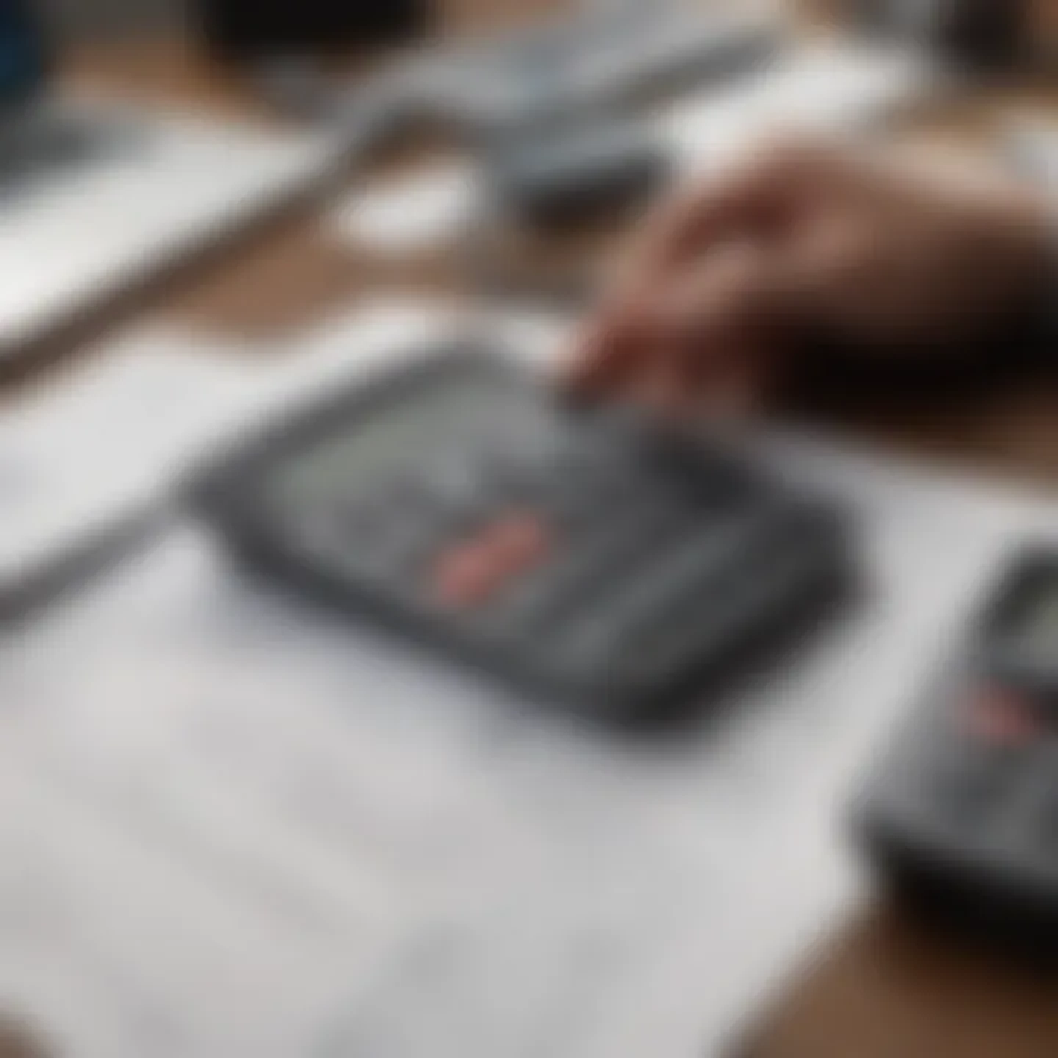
<question>Camera distance of the spot at (866, 112)? I need it in millimeters.</question>
<answer>943</answer>
<question>how far away is the calculator at (532, 535) from the camera in this shot
I need it in millimeters.</question>
<answer>657</answer>
<question>Looking at this photo, what's the depth of the calculator display screen at (403, 437)? I need it in millimeters.</question>
<answer>697</answer>
